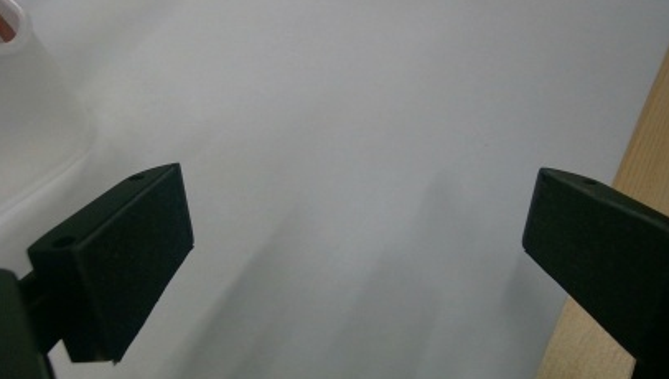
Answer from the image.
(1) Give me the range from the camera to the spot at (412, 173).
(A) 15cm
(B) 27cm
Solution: (A) 15cm
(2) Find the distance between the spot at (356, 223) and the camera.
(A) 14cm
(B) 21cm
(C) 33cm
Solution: (A) 14cm
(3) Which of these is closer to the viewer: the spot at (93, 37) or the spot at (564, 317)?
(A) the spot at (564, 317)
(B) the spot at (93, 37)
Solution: (A) the spot at (564, 317)
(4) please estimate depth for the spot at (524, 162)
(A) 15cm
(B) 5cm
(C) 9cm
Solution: (A) 15cm
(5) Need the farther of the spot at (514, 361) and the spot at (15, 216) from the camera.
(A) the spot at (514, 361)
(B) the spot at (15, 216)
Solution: (B) the spot at (15, 216)
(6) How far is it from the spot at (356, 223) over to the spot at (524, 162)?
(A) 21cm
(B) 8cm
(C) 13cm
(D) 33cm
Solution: (B) 8cm
